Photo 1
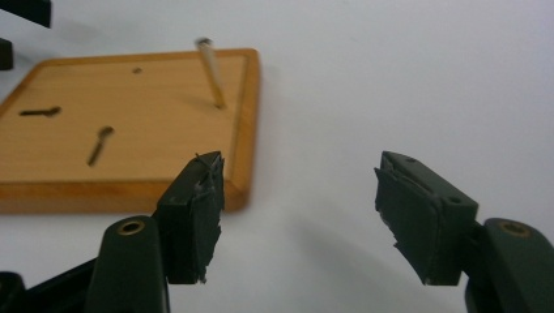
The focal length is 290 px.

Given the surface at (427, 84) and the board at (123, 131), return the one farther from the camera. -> surface at (427, 84)
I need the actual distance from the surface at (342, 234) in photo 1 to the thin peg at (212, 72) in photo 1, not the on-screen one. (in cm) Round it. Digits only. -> 12
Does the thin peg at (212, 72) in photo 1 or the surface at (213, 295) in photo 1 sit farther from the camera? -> thin peg at (212, 72) in photo 1
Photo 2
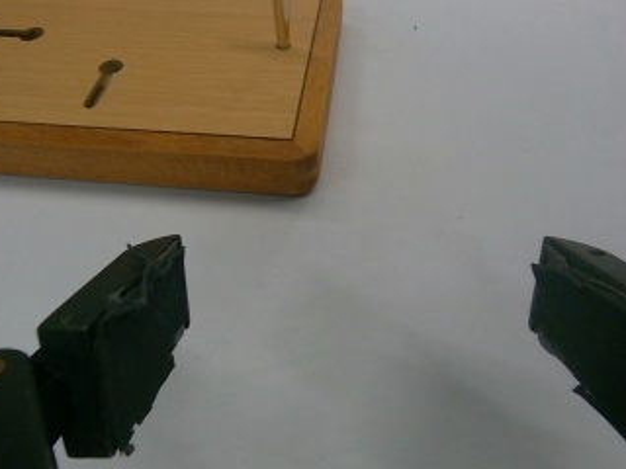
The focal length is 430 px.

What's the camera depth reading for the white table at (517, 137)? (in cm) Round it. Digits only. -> 17
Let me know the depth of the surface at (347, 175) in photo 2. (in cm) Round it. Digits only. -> 16
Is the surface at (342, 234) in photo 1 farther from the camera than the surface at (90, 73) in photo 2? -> No.
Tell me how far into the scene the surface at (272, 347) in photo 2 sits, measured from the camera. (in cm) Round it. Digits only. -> 13
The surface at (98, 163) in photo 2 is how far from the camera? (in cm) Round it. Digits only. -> 16
